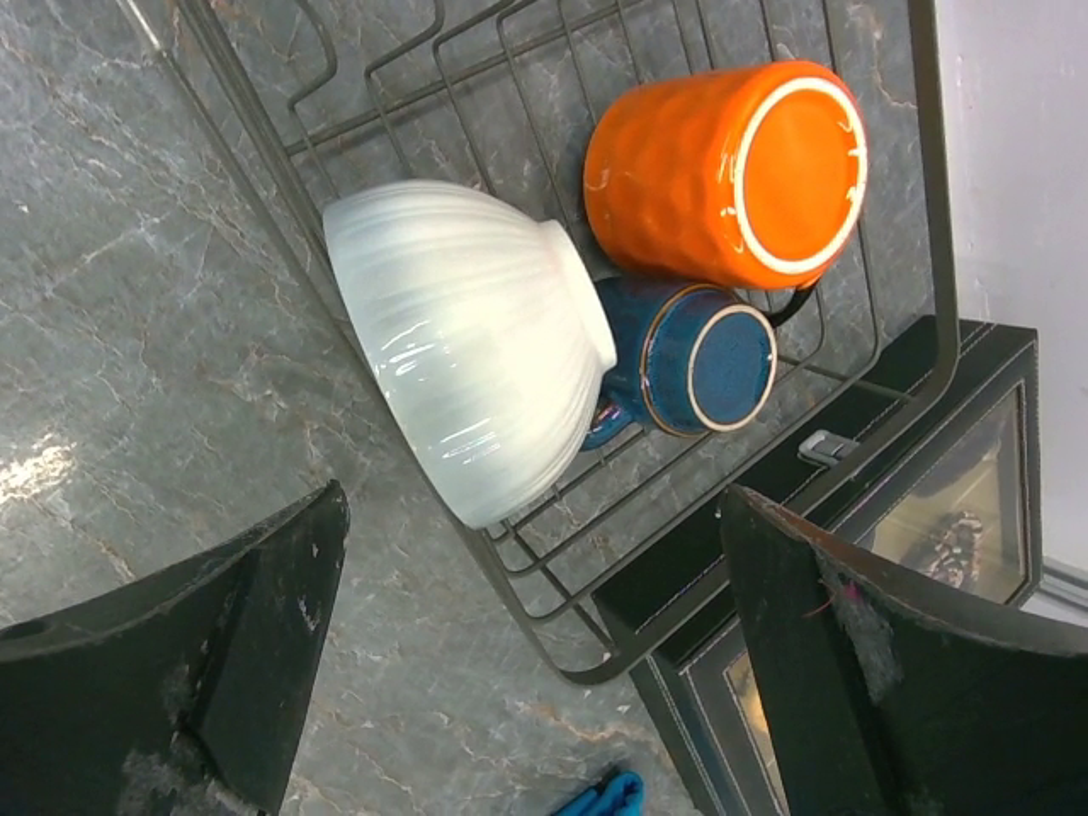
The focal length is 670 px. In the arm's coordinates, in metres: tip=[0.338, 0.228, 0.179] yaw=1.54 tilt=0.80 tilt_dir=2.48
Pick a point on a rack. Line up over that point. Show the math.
Rack: at (488, 101)
Where the gripper would land: (458, 455)
Error right in the picture ~ 0.072 m
Error up in the picture ~ 0.117 m
Picture right, in the arm's axes = (cos(yaw), sin(yaw)) = (cos(1.54), sin(1.54)) = (0.031, 1.000)
Picture up, in the arm's axes = (-sin(yaw), cos(yaw)) = (-1.000, 0.031)
Move = error right * picture right + error up * picture up = 0.072 * (0.031, 1.000) + 0.117 * (-1.000, 0.031) = (-0.115, 0.076) m
Goal = tip + move = (0.338, 0.228) + (-0.115, 0.076) = (0.223, 0.304) m
Distance to move = sqrt((-0.115)**2 + 0.076**2) = 0.138 m
Lined up before moving (within 0.02 m)? 0.138 >= 0.02, so no
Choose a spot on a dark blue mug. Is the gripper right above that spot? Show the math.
Dark blue mug: at (692, 373)
Where the gripper would land: (458, 455)
Error right in the picture ~ 0.105 m
Error up in the picture ~ 0.009 m
Picture right, in the arm's axes = (cos(yaw), sin(yaw)) = (cos(1.54), sin(1.54)) = (0.031, 1.000)
Picture up, in the arm's axes = (-sin(yaw), cos(yaw)) = (-1.000, 0.031)
Move = error right * picture right + error up * picture up = 0.105 * (0.031, 1.000) + 0.009 * (-1.000, 0.031) = (-0.006, 0.105) m
Goal = tip + move = (0.338, 0.228) + (-0.006, 0.105) = (0.332, 0.333) m
Distance to move = sqrt((-0.006)**2 + 0.105**2) = 0.105 m
Lined up (within 0.02 m)? 0.105 >= 0.02, so no
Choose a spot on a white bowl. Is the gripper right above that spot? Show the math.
White bowl: at (473, 306)
Where the gripper would land: (458, 455)
Error right in the picture ~ 0.007 m
Error up in the picture ~ 0.040 m
Picture right, in the arm's axes = (cos(yaw), sin(yaw)) = (cos(1.54), sin(1.54)) = (0.031, 1.000)
Picture up, in the arm's axes = (-sin(yaw), cos(yaw)) = (-1.000, 0.031)
Move = error right * picture right + error up * picture up = 0.007 * (0.031, 1.000) + 0.040 * (-1.000, 0.031) = (-0.040, 0.008) m
Goal = tip + move = (0.338, 0.228) + (-0.040, 0.008) = (0.298, 0.236) m
Distance to move = sqrt((-0.040)**2 + 0.008**2) = 0.041 m
Lined up (within 0.02 m)? 0.041 >= 0.02, so no
